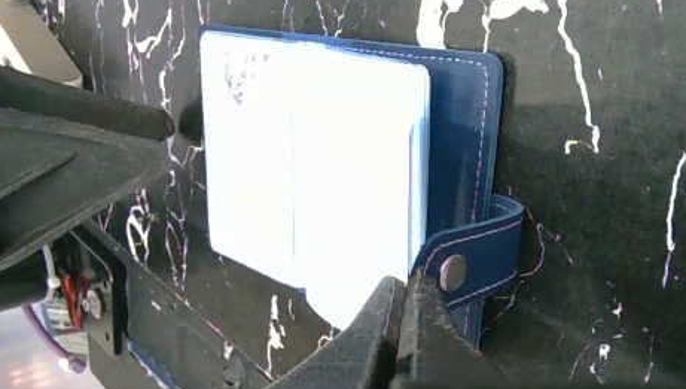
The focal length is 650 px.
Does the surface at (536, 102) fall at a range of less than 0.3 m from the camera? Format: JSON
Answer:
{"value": true}
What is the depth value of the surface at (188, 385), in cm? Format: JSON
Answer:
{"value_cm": 38.9}
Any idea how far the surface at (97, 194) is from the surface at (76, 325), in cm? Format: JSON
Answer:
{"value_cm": 25.4}
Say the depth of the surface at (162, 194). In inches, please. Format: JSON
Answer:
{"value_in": 14.2}
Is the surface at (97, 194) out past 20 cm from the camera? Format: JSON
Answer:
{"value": true}
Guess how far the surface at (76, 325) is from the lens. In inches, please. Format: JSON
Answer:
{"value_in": 19.3}
